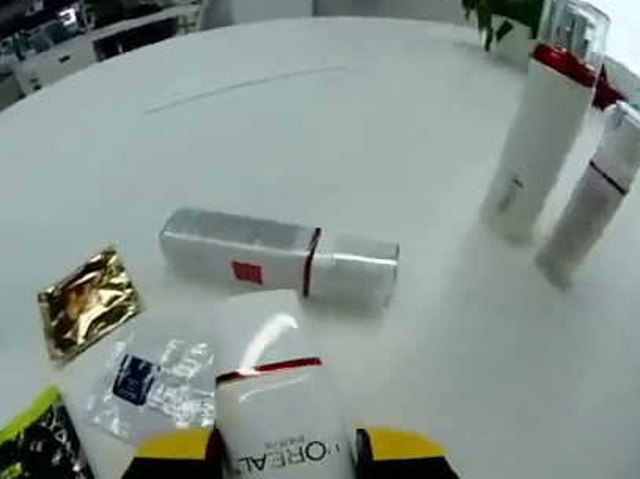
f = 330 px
range to pixel 51,85 (inches): 24.2
range to pixel 35,159 (inches): 11.6
range to pixel 384,187 (inches): 9.4
range to pixel 417,429 (inches): 4.8
range to pixel 439,413 (inches): 5.0
range to pixel 337,456 (inches): 3.6
viewer distance to pixel 510,228 (inches): 8.1
